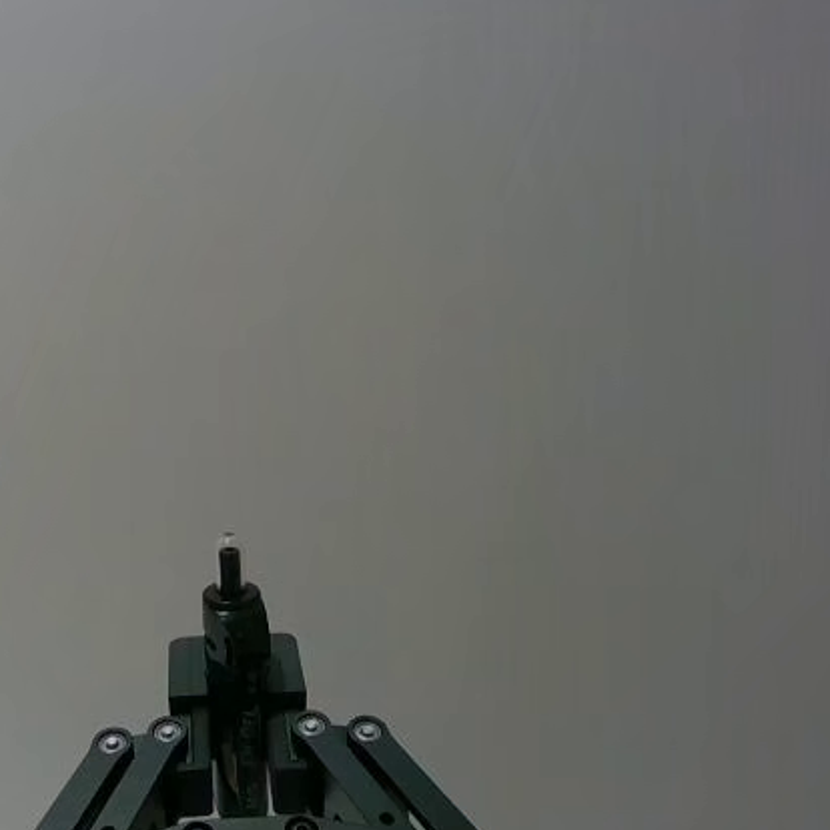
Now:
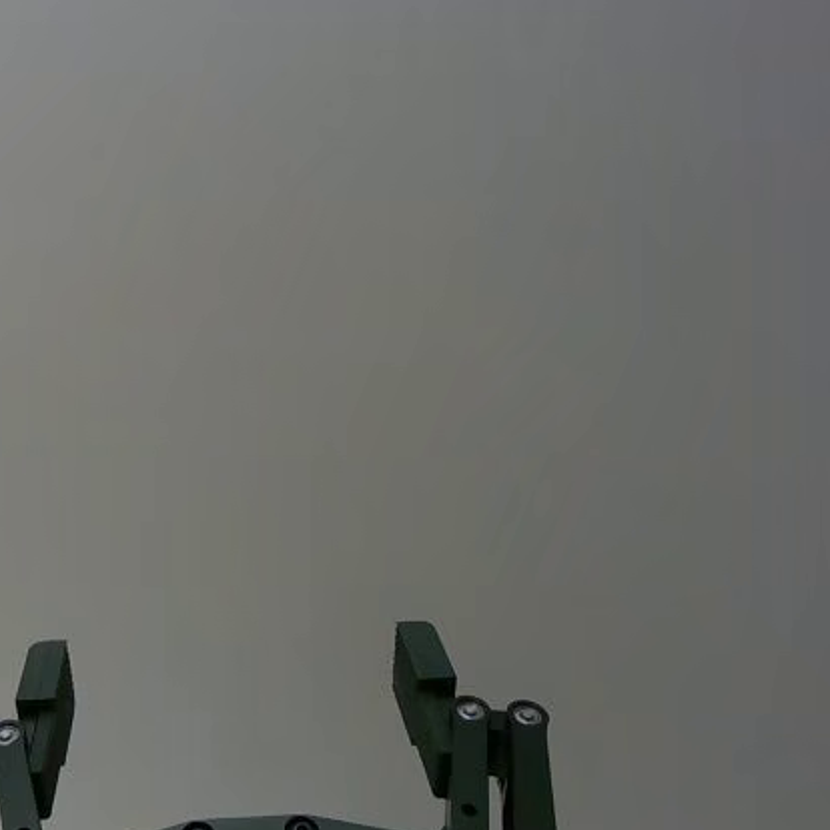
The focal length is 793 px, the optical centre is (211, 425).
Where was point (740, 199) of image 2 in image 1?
[642, 359]
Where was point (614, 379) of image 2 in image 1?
[542, 505]
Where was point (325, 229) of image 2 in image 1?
[289, 362]
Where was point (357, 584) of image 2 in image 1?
[329, 668]
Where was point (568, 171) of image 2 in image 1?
[496, 326]
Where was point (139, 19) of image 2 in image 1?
[119, 169]
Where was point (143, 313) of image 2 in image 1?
[133, 425]
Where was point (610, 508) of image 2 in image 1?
[542, 613]
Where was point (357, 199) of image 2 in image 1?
[316, 338]
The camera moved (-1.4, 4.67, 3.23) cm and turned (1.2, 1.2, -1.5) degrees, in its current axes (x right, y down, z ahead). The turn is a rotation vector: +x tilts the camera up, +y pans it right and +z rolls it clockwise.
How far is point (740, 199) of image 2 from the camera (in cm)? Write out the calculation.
Same point in image 1: (642, 359)
Lens distortion: small
Corrected for the turn = (642, 359) rotated by (-1.2, -1.2, 1.5) degrees = (621, 387)
Shift in y = 387 - 199 = 188 px
Pixels from centre = 387 - 425 = -38 px
Depth = (focal length * move down - pixels from centre * move ahead) / shift = (793 * 4.67 - (-38) * 3.23) / 188 = (3703.31 - (-122.74)) / 188 = 3826.05 / 188 = 20.4 cm
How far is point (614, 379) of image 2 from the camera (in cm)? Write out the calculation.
Same point in image 1: (542, 505)
Lens distortion: small
Corrected for the turn = (542, 505) rotated by (-1.2, -1.2, 1.5) degrees = (521, 529)
Shift in y = 529 - 379 = 150 px
Pixels from centre = 529 - 425 = 104 px
Depth = (focal length * move down - pixels from centre * move ahead) / shift = (793 * 4.67 - 104 * 3.23) / 150 = (3703.31 - 335.92) / 150 = 3367.39 / 150 = 22.4 cm
